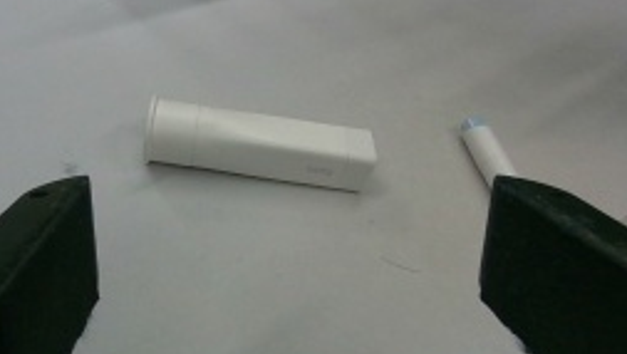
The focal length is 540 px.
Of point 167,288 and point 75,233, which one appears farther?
point 167,288

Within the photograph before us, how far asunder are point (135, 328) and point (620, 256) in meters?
0.130

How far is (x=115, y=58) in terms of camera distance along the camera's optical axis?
0.816ft

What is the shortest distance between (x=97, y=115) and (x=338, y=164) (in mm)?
103

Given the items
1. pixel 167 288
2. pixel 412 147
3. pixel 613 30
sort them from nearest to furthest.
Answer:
1. pixel 167 288
2. pixel 412 147
3. pixel 613 30

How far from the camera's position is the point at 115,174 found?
19.9 centimetres

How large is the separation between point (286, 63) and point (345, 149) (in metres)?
0.087

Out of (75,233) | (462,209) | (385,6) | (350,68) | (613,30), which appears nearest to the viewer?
(75,233)

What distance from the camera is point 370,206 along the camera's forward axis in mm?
219

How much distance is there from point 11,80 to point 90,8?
2.84 inches

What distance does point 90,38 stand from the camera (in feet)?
0.838

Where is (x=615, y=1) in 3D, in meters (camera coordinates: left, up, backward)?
(-0.222, 0.131, -0.426)

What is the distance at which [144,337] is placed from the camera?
0.158 metres

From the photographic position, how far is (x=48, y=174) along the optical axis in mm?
191

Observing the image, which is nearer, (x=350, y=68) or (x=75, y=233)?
(x=75, y=233)

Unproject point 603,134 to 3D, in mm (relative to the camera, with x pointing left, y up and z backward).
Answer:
(-147, 22, -295)

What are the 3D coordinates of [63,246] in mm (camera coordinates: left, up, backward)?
(37, -10, -75)

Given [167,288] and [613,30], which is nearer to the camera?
[167,288]

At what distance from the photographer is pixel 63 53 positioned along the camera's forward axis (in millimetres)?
243

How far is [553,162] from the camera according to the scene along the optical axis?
26.8 centimetres

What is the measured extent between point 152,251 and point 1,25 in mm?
156

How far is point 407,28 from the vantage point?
33.1 centimetres

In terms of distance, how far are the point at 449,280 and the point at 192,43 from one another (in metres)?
0.169
